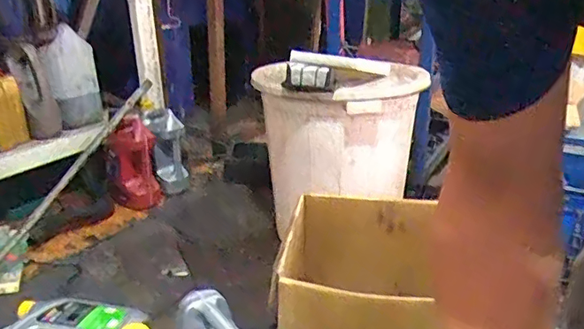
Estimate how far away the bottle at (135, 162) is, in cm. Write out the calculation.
Edges: (126, 115), (141, 210)
True span ≈ 30.6 cm
Span in the image = √((141 − 126)² + (210 − 115)²) = 96 px
Focal length ≈ 530 px
Distance = focal length × true span / span in the image = 530 × 30.6 / 96 = 168.9 cm
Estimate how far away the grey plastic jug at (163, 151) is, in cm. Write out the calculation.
Edges: (160, 108), (180, 193)
True span ≈ 28.7 cm
Span in the image = √((180 − 160)² + (193 − 108)²) = 87 px
Distance = focal length × true span / span in the image = 530 × 28.7 / 87 = 174.8 cm
